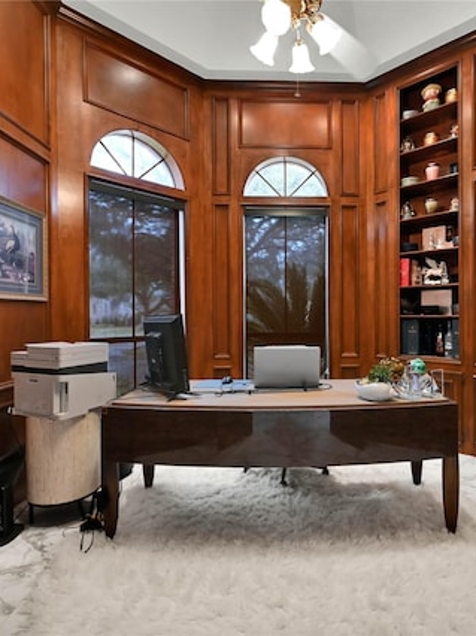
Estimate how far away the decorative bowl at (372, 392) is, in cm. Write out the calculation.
Opposite edges: (354, 389), (394, 393)
Physical size ≈ 21.9 cm
Size in the image = √((394 − 354)² + (393 − 389)²) = 40 px
Focal length ≈ 400 px
Distance from the camera = focal length × physical size ÷ size in the image = 400 × 21.9 ÷ 40 = 219.0 cm
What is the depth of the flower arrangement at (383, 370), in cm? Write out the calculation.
Opposite edges: (369, 370), (404, 370)
Physical size ≈ 21.3 cm
Size in the image = 404 − 369 = 35 px
Distance from the camera = focal length × physical size ÷ size in the image = 400 × 21.3 ÷ 35 = 243.4 cm
